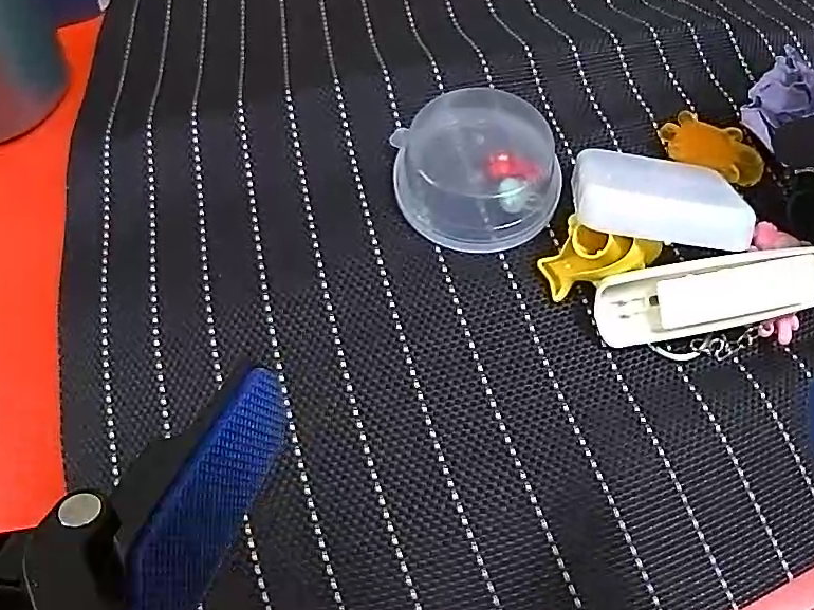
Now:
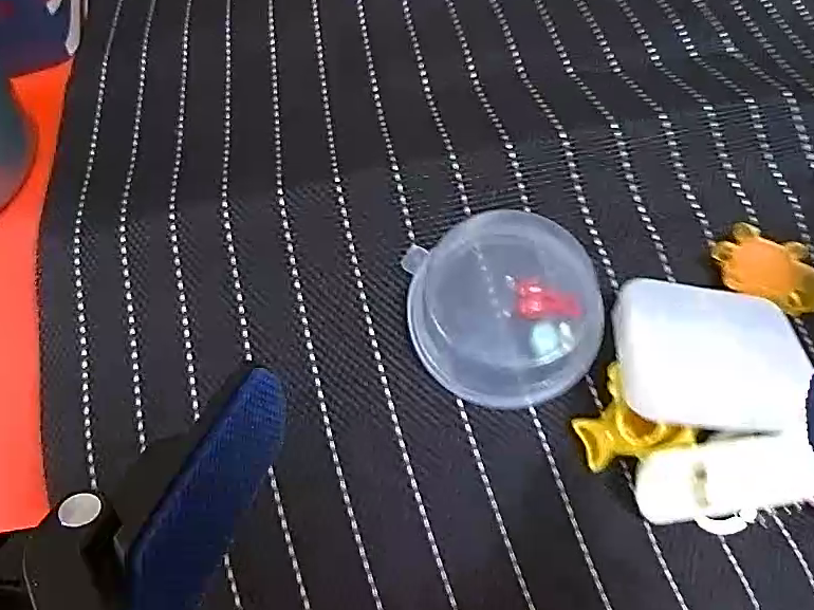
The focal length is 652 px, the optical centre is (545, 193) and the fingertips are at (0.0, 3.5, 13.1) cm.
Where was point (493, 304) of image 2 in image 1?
[466, 164]
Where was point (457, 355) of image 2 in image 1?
[435, 198]
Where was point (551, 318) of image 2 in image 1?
[516, 177]
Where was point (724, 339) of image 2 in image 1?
[670, 188]
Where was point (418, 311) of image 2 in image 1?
[402, 174]
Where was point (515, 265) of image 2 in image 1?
[485, 133]
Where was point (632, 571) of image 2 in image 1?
[598, 397]
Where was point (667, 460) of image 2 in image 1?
[621, 284]
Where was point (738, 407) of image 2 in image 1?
[683, 234]
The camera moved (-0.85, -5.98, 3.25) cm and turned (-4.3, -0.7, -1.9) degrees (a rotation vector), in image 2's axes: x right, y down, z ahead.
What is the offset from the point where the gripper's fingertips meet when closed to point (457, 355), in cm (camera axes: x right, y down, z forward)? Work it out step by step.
Match in image 1: (435, 198)
Lens distortion: small
Corrected for the turn = (435, 198) rotated by (4.3, 0.7, 1.9) degrees = (444, 146)
Disparity in y = 146 - 355 = -209 px
Pixels from centre = 146 - 193 = -47 px
Depth = (focal length × move down - pixels from centre × move ahead) / disparity = (652 × (-5.98) - (-47) × 3.25) / (-209) = (-3898.96 - (-152.75)) / (-209) = -3746.21 / (-209) = 17.9 cm
Right of the camera ≈ -2.5 cm
Down from the camera ≈ 4.6 cm
From the fingertips = (right, down, depth) - fingertips = (-2.5, 4.6, 17.9) - (0.0, 3.5, 13.1) = (-2.5, 1.1, 4.8) cm
Would closing now pinch that exact spot? no
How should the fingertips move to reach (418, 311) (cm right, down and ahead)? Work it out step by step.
Match in image 1: (402, 174)
Lens distortion: small
Corrected for the turn = (402, 174) rotated by (4.3, 0.7, 1.9) degrees = (411, 120)
Disparity in y = 120 - 311 = -191 px
Pixels from centre = 120 - 193 = -73 px
Depth = (focal length × move down - pixels from centre × move ahead) / disparity = (652 × (-5.98) - (-73) × 3.25) / (-191) = (-3898.96 - (-237.25)) / (-191) = -3661.71 / (-191) = 19.2 cm
Right of the camera = (x - centre x) × depth / focal length = (418 - 545) × 19.2 / 652 = -3.7 cm
Down from the camera = (y - centre y) × depth / focal length = (311 - 193) × 19.2 / 652 = 3.5 cm
From the fingertips = (right, down, depth) - fingertips = (-3.7, 3.5, 19.2) - (0.0, 3.5, 13.1) = (-3.7, 0.0, 6.1) cm
Would closing now pinch that exact spot? no
